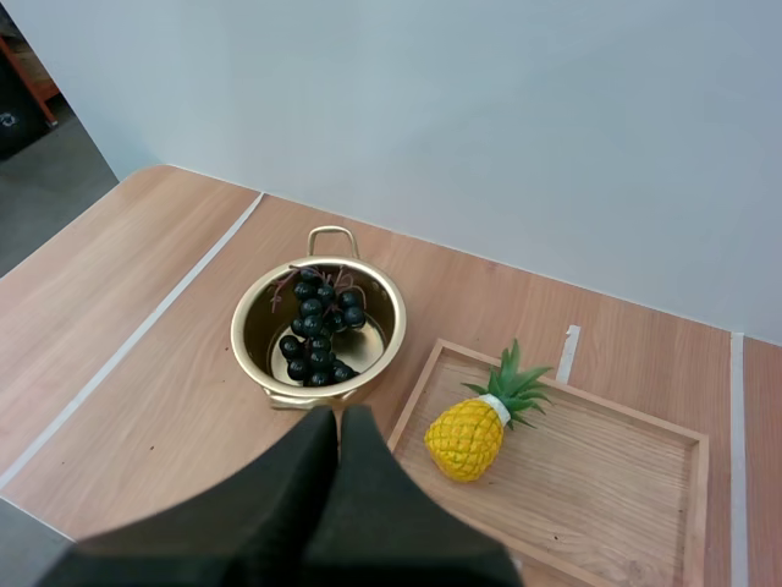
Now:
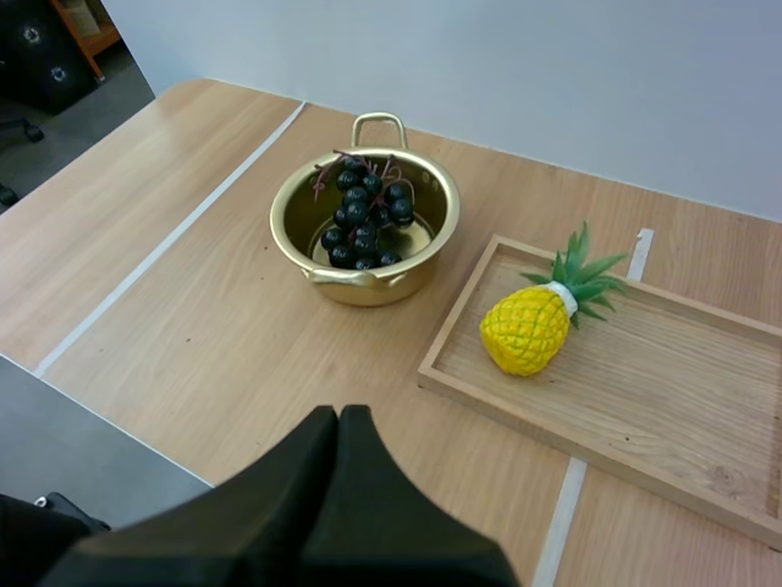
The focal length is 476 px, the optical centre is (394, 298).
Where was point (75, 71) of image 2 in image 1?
[25, 115]
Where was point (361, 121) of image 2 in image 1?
[315, 233]
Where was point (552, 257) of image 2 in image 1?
[490, 361]
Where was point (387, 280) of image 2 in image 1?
[340, 396]
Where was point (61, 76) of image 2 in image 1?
[11, 121]
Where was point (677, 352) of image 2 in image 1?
[599, 450]
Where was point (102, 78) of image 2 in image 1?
[54, 123]
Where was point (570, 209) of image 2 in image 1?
[507, 306]
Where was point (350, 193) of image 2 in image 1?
[305, 305]
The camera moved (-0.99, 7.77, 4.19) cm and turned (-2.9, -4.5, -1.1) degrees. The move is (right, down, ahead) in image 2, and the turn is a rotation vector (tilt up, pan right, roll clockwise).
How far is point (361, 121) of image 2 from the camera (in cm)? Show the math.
In image 1: (315, 233)
Lens distortion: small
Corrected for the turn = (315, 233) rotated by (2.9, 4.5, 1.1) degrees = (354, 208)
Shift in y = 208 - 121 = 87 px
Pixels from centre = 208 - 298 = -90 px
Depth = (focal length · move down - pixels from centre · move ahead) / shift = (476 · 7.77 - (-90) · 4.19) / 87 = (3698.52 - (-377.1)) / 87 = 4075.62 / 87 = 46.8 cm
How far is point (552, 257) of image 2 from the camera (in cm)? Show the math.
In image 1: (490, 361)
Lens distortion: small
Corrected for the turn = (490, 361) rotated by (2.9, 4.5, 1.1) degrees = (528, 340)
Shift in y = 340 - 257 = 83 px
Pixels from centre = 340 - 298 = 42 px
Depth = (focal length · move down - pixels from centre · move ahead) / shift = (476 · 7.77 - 42 · 4.19) / 83 = (3698.52 - 175.98) / 83 = 3522.54 / 83 = 42.4 cm
